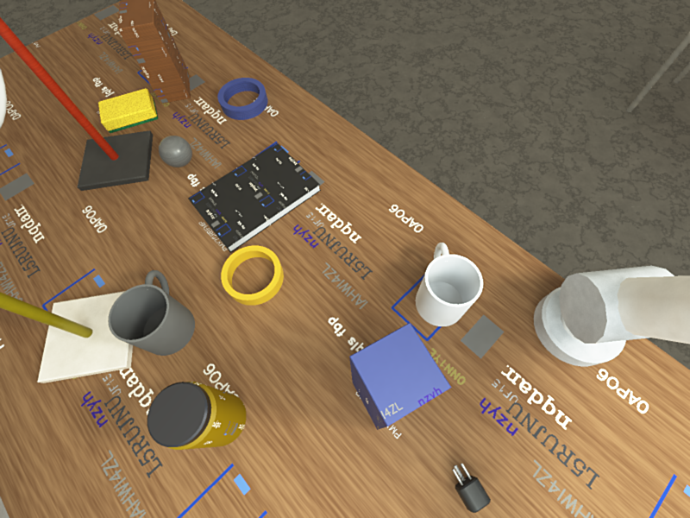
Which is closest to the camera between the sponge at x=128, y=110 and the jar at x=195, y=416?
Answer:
The jar
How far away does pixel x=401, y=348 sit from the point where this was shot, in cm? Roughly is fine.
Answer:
34 cm
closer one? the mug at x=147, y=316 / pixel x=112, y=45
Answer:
The mug at x=147, y=316
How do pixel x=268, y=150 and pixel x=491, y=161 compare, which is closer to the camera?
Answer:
Pixel x=268, y=150
